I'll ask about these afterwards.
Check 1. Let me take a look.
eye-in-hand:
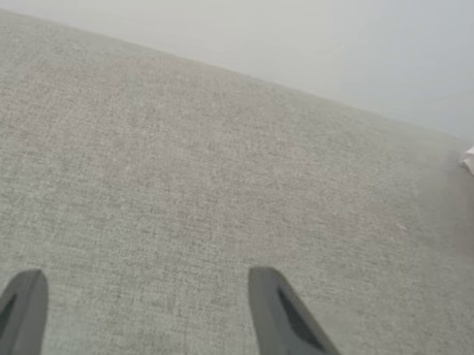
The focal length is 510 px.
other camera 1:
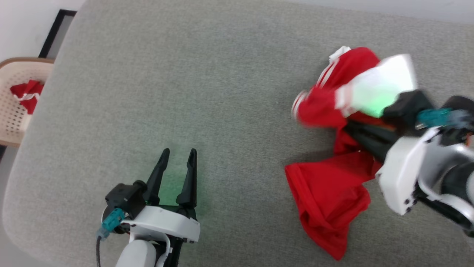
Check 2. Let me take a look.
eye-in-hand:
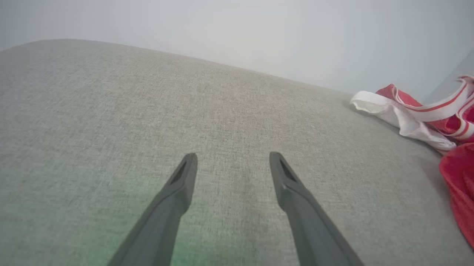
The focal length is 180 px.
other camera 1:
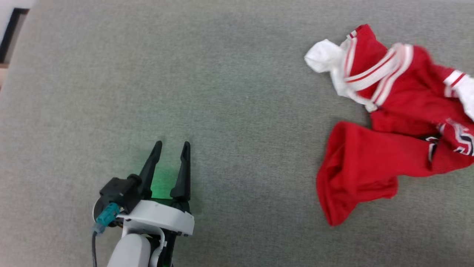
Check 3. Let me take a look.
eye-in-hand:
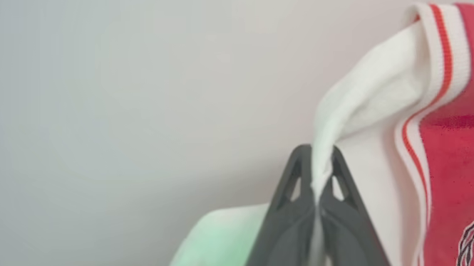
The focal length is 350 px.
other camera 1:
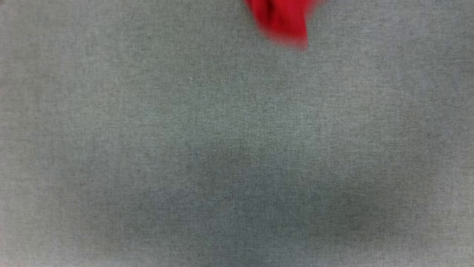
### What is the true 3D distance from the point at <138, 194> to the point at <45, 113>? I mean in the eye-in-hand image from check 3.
8.5 cm

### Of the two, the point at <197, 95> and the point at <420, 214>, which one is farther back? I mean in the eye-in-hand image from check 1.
The point at <197, 95>

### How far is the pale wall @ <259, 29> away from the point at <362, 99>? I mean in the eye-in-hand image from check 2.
31.5 cm

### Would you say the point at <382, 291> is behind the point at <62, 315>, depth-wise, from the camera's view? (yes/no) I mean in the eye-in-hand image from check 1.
Yes

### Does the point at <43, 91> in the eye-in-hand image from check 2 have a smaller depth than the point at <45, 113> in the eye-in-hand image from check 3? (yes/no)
Yes

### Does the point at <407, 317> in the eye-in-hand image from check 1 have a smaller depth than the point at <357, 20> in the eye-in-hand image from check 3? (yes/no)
Yes

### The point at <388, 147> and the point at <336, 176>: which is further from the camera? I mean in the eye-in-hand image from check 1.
The point at <388, 147>

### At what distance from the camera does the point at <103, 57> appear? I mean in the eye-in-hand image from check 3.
23.1 cm

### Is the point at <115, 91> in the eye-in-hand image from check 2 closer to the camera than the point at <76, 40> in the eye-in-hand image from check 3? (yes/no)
Yes

